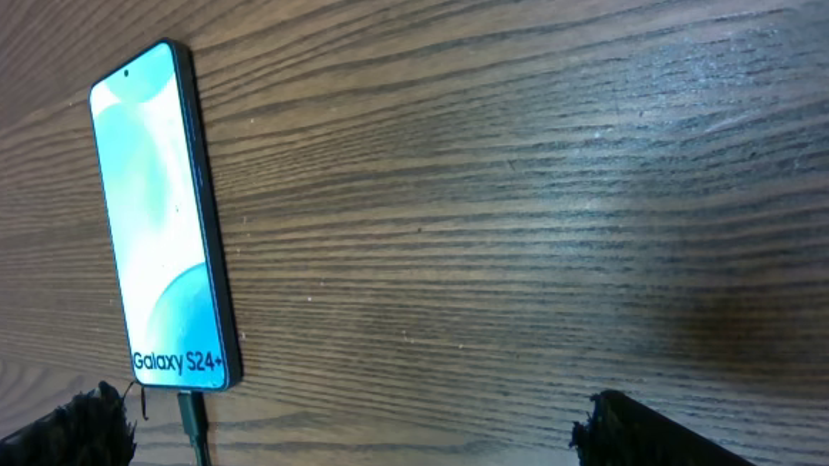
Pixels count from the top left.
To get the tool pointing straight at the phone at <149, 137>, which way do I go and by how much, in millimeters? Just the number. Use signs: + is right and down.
-102, -27
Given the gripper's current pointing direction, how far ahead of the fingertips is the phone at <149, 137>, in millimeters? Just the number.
141
